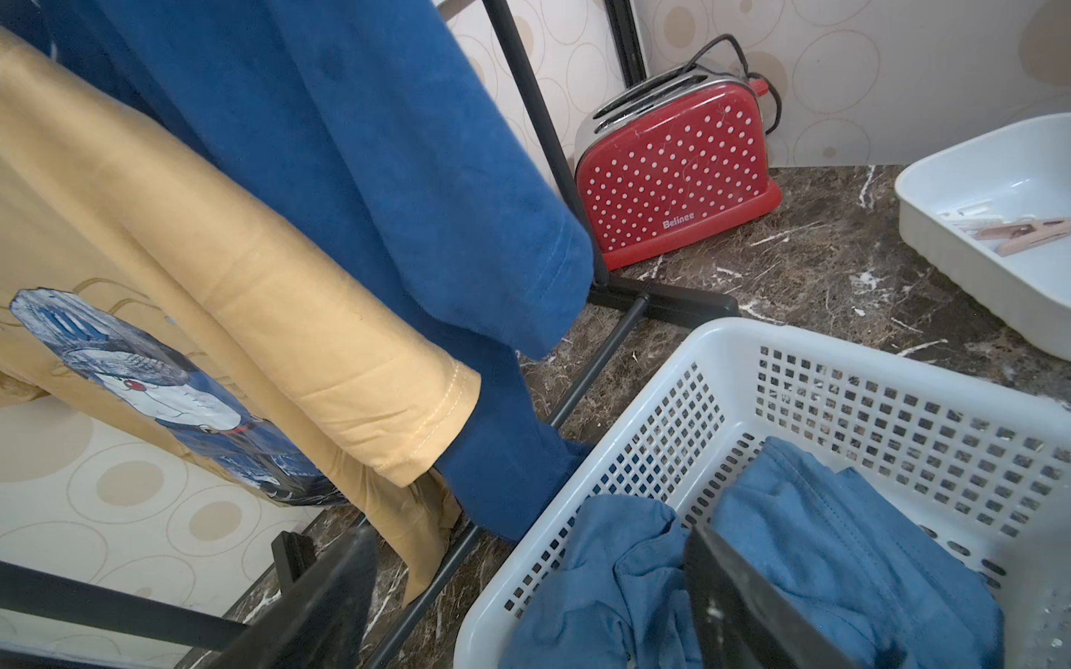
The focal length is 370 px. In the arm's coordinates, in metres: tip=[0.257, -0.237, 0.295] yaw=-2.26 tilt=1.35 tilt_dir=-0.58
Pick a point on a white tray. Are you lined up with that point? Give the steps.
White tray: pixel (961, 447)
Going straight down, the gripper lands: below the image
Gap right in the image: about 0.198 m
Gap up in the image: about 0.095 m
Image right, in the arm's axes = (cos(yaw), sin(yaw)) = (cos(-2.26), sin(-2.26)) = (-0.636, -0.772)
Image up, in the arm's axes = (-sin(yaw), cos(yaw)) = (0.772, -0.636)
Move = gap right * image right + gap up * image up = 0.198 * (-0.636, -0.772) + 0.095 * (0.772, -0.636) = (-0.053, -0.213) m
Goal = tip + move = (0.257, -0.237) + (-0.053, -0.213) = (0.204, -0.450) m
Distance to move = sqrt((-0.053)^2 + (-0.213)^2) = 0.219 m
Lined up (within 0.02 m)? 0.219 >= 0.02, so no
